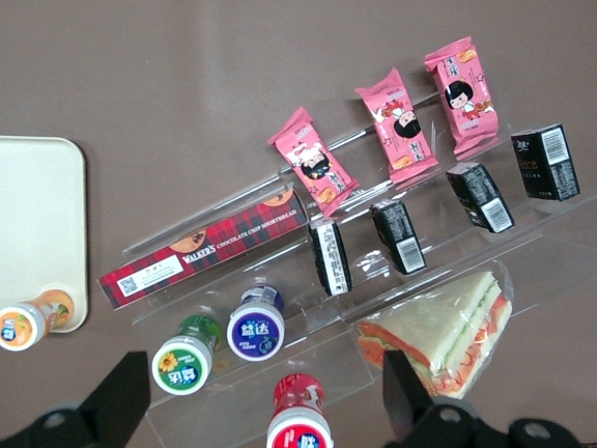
the sandwich near x=446, y=336 z distance from camera: 31.4 cm
the surface at x=74, y=435 z distance from camera: 9.1 cm
the surface at x=114, y=188 z distance from camera: 53.6 cm
the surface at x=377, y=94 z distance from camera: 45.7 cm
the surface at x=538, y=234 z distance from camera: 54.0 cm
the surface at x=150, y=358 z distance from camera: 55.7 cm
